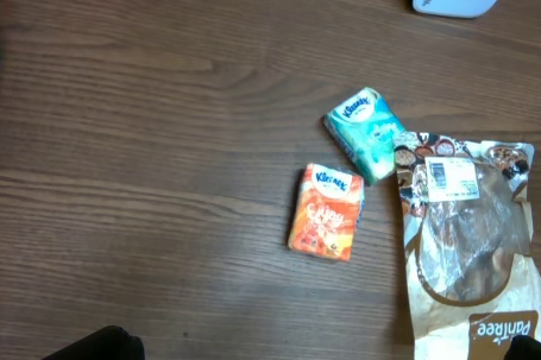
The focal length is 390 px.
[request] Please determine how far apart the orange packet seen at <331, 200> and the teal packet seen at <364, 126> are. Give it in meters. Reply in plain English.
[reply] The teal packet seen at <364, 126> lies at a distance from the orange packet seen at <331, 200> of about 0.074 m.
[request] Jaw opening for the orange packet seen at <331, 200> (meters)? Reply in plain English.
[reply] Edge to edge, the orange packet seen at <331, 200> spans 0.051 m.
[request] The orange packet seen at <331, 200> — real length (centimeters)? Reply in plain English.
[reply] Judging from the image, the orange packet seen at <331, 200> is about 7.1 cm long.
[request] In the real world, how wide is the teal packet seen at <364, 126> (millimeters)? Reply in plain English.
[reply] The real-world width of the teal packet seen at <364, 126> is close to 55 mm.
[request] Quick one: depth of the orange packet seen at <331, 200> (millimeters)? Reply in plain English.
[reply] The orange packet seen at <331, 200> sits 319 mm from the camera.
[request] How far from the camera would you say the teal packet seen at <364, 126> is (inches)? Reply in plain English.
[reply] The estimated depth of the teal packet seen at <364, 126> from the camera is 13.3 in.
